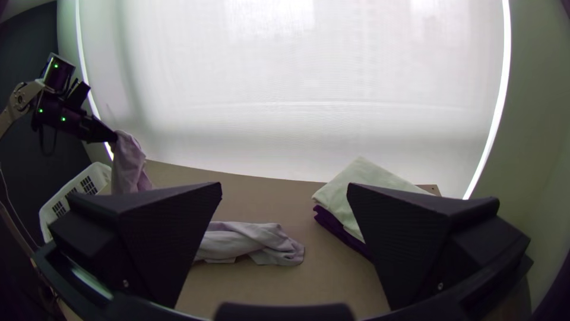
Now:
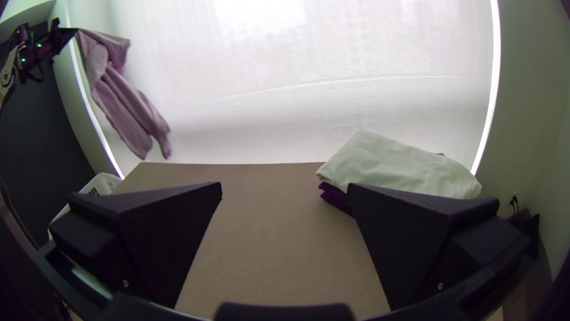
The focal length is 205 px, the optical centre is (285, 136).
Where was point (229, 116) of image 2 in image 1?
[230, 125]
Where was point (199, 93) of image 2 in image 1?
[202, 98]
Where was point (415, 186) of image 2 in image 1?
hidden
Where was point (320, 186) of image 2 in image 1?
[315, 209]
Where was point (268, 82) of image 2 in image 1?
[273, 97]
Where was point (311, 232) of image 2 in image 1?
[302, 252]
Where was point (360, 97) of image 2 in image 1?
[362, 123]
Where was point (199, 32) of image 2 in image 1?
[208, 38]
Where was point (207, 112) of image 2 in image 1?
[208, 118]
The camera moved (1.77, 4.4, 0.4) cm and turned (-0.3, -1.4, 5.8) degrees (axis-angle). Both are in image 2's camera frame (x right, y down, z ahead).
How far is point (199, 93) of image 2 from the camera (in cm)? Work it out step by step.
Same point in image 1: (202, 98)
Lens distortion: too large to triangulate
Depth by eye ~ 61.4 cm
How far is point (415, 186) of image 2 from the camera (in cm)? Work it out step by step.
Same point in image 1: hidden, so can't triangulate
Depth by eye ~ 27.8 cm
